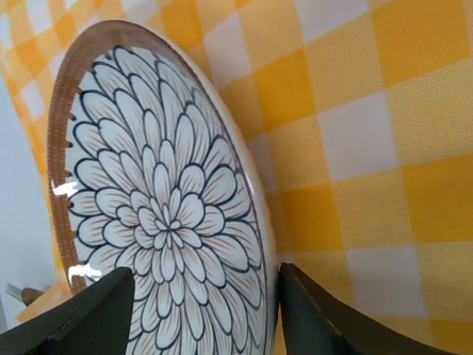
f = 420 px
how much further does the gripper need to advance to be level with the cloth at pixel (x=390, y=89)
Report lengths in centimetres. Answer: 3.4 centimetres.
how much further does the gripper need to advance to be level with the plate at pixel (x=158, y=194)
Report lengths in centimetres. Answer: 7.8 centimetres.
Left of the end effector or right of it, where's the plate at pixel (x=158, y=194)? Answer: From what I can see, left.
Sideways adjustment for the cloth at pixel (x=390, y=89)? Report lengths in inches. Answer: Roughly 2.3 inches to the right.
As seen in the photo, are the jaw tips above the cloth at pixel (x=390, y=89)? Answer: No.
